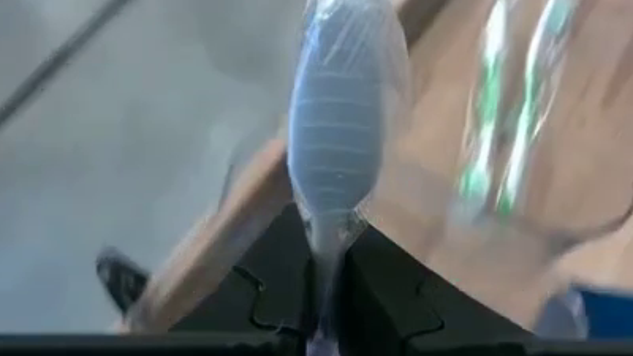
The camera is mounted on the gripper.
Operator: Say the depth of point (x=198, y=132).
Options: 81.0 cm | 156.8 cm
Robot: 156.8 cm
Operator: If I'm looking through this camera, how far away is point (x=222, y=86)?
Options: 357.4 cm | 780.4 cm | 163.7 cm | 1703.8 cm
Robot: 163.7 cm
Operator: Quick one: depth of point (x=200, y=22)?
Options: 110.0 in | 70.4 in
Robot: 70.4 in
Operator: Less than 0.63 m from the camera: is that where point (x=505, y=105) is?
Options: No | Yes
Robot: Yes
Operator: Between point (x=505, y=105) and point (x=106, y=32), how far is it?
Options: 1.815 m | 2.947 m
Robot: 1.815 m
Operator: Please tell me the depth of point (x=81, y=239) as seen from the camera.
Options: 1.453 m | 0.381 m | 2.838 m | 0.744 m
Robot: 1.453 m
